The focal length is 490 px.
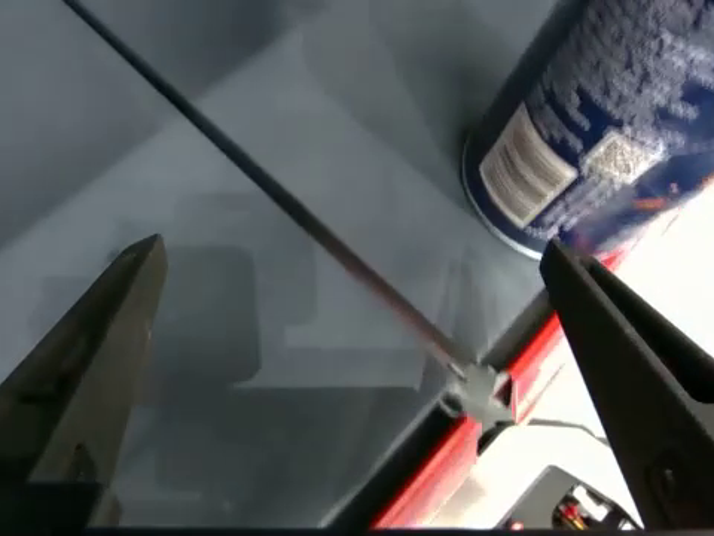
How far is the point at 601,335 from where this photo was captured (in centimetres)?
10.8

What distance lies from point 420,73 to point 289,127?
0.058 metres

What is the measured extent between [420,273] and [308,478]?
0.074m

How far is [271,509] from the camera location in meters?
0.139

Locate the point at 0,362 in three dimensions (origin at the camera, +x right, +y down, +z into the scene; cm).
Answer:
(-11.1, 2.9, 14.4)

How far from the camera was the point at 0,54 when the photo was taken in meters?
0.183

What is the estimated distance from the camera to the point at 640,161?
127 millimetres

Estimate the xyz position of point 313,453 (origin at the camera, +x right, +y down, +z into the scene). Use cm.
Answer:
(-1.4, 5.5, 14.5)

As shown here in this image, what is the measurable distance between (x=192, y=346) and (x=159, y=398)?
18mm

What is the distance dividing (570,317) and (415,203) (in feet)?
0.242

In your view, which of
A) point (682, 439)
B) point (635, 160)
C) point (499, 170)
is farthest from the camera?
point (499, 170)

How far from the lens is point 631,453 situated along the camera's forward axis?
97 millimetres

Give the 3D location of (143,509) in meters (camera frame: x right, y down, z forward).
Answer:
(-0.061, 0.069, 0.134)

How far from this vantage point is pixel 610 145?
0.127 metres

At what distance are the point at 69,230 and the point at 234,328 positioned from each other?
0.221 ft

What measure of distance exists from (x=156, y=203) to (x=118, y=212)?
0.044 ft

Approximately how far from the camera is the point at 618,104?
0.119m

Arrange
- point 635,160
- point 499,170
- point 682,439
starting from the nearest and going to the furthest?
point 682,439 < point 635,160 < point 499,170

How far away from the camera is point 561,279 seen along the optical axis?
0.125m

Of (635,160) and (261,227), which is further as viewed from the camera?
(261,227)

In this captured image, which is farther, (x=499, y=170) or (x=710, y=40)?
(x=499, y=170)

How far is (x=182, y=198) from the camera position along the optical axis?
0.170 meters

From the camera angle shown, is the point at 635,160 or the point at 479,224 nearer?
the point at 635,160
